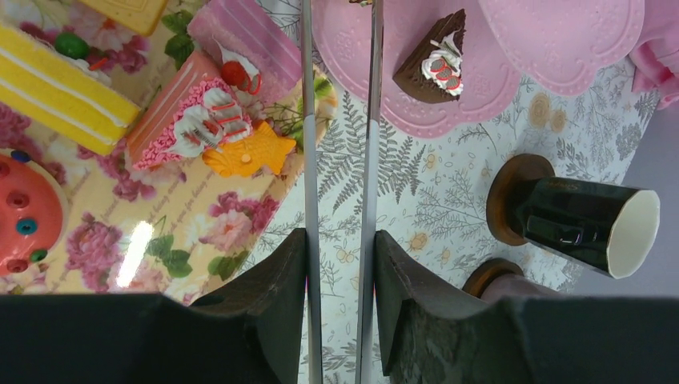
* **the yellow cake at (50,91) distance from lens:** 17 centimeters
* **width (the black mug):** 7 centimeters
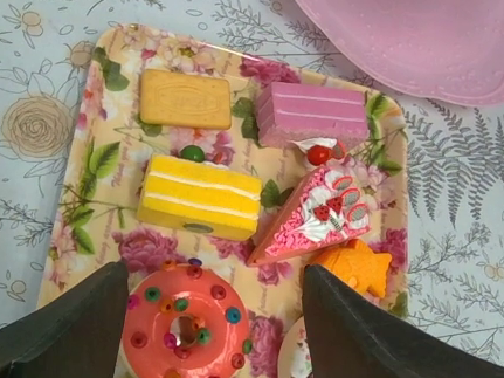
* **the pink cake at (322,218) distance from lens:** 28 centimeters
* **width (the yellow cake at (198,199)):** 4 centimeters
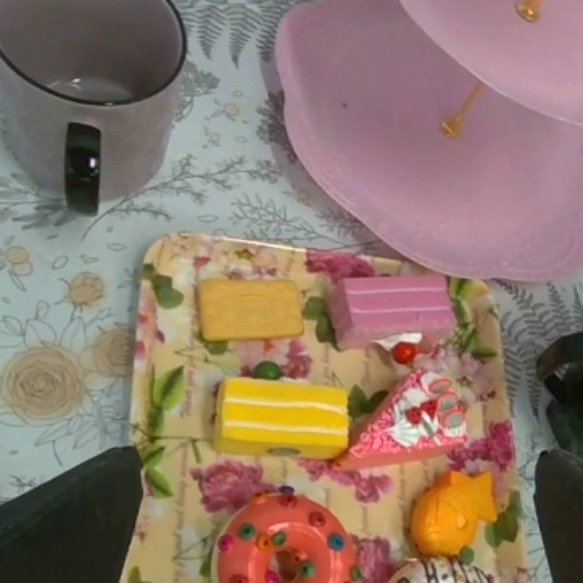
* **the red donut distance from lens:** 32 centimeters
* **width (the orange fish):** 4 centimeters
